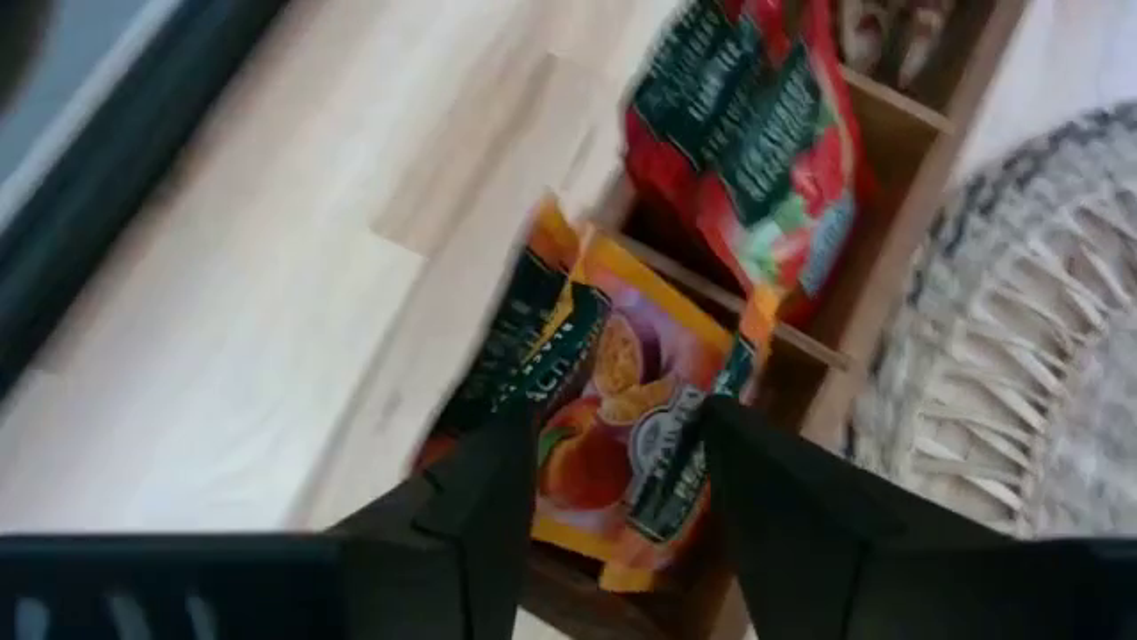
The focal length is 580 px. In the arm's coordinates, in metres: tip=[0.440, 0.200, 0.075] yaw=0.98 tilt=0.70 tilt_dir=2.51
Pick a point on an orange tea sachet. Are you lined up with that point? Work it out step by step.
Orange tea sachet: pixel (596, 400)
Where the gripper would land if it went straight down: (619, 435)
Gap right in the image: about -0.004 m
Gap up in the image: about 0.007 m
Image right, in the arm's axes = (cos(yaw), sin(yaw)) = (cos(0.98), sin(0.98)) = (0.557, 0.830)
Image up, in the arm's axes = (-sin(yaw), cos(yaw)) = (-0.830, 0.557)
Move = gap right * image right + gap up * image up = -0.004 * (0.557, 0.830) + 0.007 * (-0.830, 0.557) = (-0.008, 0.001) m
New position = tip + move = (0.440, 0.200) + (-0.008, 0.001) = (0.432, 0.201) m
Length of the move = sqrt((-0.008)^2 + 0.001^2) = 0.008 m
Lined up (within 0.02 m)? 0.008 < 0.02, so yes
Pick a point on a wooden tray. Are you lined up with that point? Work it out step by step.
Wooden tray: pixel (853, 304)
Where the gripper would land if it went straight down: (619, 435)
Gap right in the image: about 0.065 m
Gap up in the image: about 0.038 m
Image right, in the arm's axes = (cos(yaw), sin(yaw)) = (cos(0.98), sin(0.98)) = (0.557, 0.830)
Image up, in the arm's axes = (-sin(yaw), cos(yaw)) = (-0.830, 0.557)
Move = gap right * image right + gap up * image up = 0.065 * (0.557, 0.830) + 0.038 * (-0.830, 0.557) = (0.005, 0.075) m
New position = tip + move = (0.440, 0.200) + (0.005, 0.075) = (0.445, 0.275) m
Length of the move = sqrt(0.005^2 + 0.075^2) = 0.075 m
Lined up (within 0.02 m)? 0.075 >= 0.02, so no
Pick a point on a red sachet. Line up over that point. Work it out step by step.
Red sachet: pixel (747, 144)
Where the gripper would land if it went straight down: (619, 435)
Gap right in the image: about 0.031 m
Gap up in the image: about 0.067 m
Image right, in the arm's axes = (cos(yaw), sin(yaw)) = (cos(0.98), sin(0.98)) = (0.557, 0.830)
Image up, in the arm's axes = (-sin(yaw), cos(yaw)) = (-0.830, 0.557)
Move = gap right * image right + gap up * image up = 0.031 * (0.557, 0.830) + 0.067 * (-0.830, 0.557) = (-0.038, 0.063) m
New position = tip + move = (0.440, 0.200) + (-0.038, 0.063) = (0.402, 0.263) m
Length of the move = sqrt((-0.038)^2 + 0.063^2) = 0.074 m
Lined up before the move (within 0.02 m)? 0.074 >= 0.02, so no
